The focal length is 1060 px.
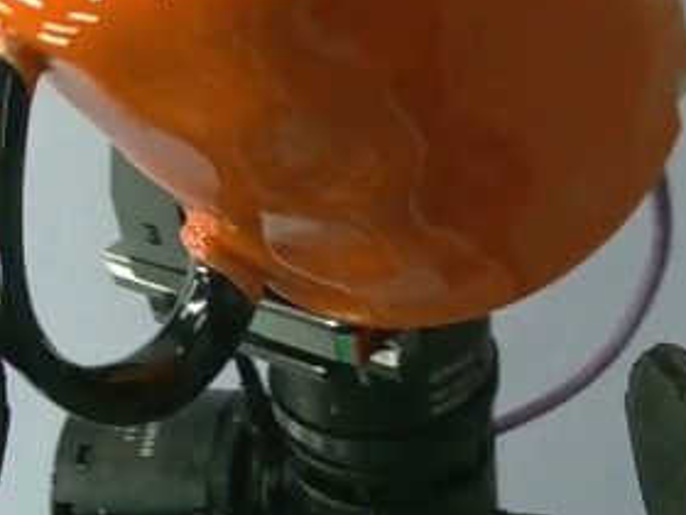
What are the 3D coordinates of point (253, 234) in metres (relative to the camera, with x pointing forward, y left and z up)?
(0.149, 0.013, 0.003)

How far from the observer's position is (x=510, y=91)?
0.433 ft

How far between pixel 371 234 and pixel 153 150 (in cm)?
3.1

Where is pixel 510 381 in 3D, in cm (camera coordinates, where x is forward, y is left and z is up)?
(79.2, -12.5, -9.2)

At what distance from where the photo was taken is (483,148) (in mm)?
137

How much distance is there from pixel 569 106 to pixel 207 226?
5.4 centimetres

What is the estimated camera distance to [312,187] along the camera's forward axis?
13.3 centimetres

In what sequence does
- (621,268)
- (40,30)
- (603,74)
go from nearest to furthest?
(40,30)
(603,74)
(621,268)

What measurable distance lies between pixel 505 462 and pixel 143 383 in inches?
25.76

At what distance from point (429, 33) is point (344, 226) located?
31 millimetres

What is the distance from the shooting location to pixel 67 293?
76.9 centimetres

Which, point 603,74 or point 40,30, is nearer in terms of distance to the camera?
point 40,30

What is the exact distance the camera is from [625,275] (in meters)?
0.790

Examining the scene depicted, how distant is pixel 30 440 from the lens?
0.741 m

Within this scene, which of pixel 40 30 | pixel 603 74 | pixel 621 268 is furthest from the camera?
pixel 621 268

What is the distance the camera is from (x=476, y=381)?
0.255 metres

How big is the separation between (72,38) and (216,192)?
3.0 cm

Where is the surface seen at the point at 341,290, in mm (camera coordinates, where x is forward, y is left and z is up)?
(158, 0, -5)

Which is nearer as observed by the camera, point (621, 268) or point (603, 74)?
point (603, 74)

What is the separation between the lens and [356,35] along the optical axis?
0.380 ft

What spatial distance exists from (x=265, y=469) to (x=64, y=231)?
1.692 ft

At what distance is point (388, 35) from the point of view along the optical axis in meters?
0.117
